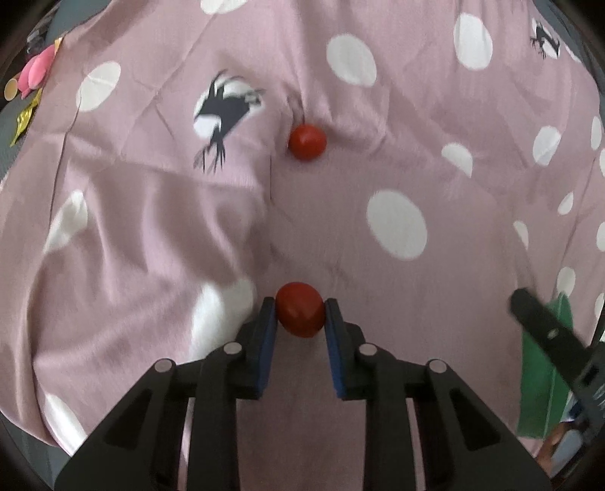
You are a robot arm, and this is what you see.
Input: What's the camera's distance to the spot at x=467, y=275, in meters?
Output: About 0.198 m.
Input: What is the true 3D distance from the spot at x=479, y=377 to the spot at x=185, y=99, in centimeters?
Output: I'd say 39.4 cm.
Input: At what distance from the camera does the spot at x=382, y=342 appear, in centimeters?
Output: 15.0 cm or so.
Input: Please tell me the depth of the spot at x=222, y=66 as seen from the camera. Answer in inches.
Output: It's roughly 6.5 in from the lens.
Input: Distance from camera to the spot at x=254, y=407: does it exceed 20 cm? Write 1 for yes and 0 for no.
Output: 0
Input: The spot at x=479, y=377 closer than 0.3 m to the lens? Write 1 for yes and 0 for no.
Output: 1
